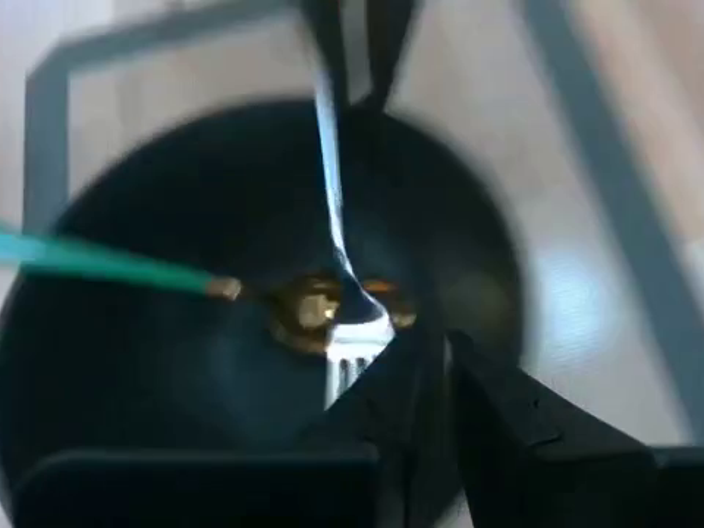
- Find the distance between pixel (x=411, y=99) and pixel (x=555, y=423). Report lengths in centimetres. Tell me briefly.
- Between pixel (x=411, y=99) and pixel (x=555, y=423), the distance is 19.7 centimetres.
- Okay, pixel (x=200, y=96) versus pixel (x=522, y=125): which one's closer to the camera? Tell me briefly.
- Of pixel (x=200, y=96) and pixel (x=522, y=125), the shallower in depth is pixel (x=522, y=125).
- Is pixel (x=555, y=423) set back farther from the camera than pixel (x=602, y=55)? (yes/no)
- no
- How far back from the lens is pixel (x=411, y=99)? Report lengths in centimetres. Tell me briefly.
- Pixel (x=411, y=99) is at a depth of 23.0 centimetres.
- Say how far pixel (x=602, y=55) is from pixel (x=200, y=96). Report lengths in centimetres. Tell me briefly.
- The real-world distance between pixel (x=602, y=55) and pixel (x=200, y=96) is approximately 20.2 centimetres.
- Estimate how far from the lens pixel (x=24, y=389) is. Report lengths in centimetres. Tell me briefly.
- The camera sees pixel (x=24, y=389) at a depth of 15.7 centimetres.
